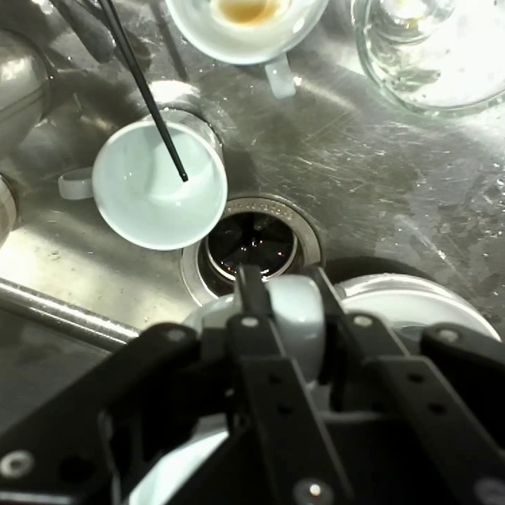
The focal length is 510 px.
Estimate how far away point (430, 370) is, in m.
0.100
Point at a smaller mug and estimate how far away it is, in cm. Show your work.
Position in the image: (162, 211)
Opposite edges: (114, 134), (198, 240)
Span in the image = √((198 - 114)² + (240 - 134)²) = 135 px
True span ≈ 8.7 cm
Depth = focal length · true span / span in the image = 510 · 8.7 / 135 = 32.9 cm
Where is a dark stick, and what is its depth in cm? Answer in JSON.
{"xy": [140, 76], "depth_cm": 29.6}
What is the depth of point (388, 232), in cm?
39.6
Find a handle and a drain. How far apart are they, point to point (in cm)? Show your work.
Handle: at (278, 69), depth ≈ 29.5 cm
Drain: at (261, 236), depth ≈ 44.0 cm
Difference in the image plane ≈ 9.1 cm
Depth difference = 44.0 - 29.5 = 14.5 cm
Distance = √(difference in the image plane² + depth difference²) = √(9.1² + 14.5²) = 17.1 cm
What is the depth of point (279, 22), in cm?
32.3
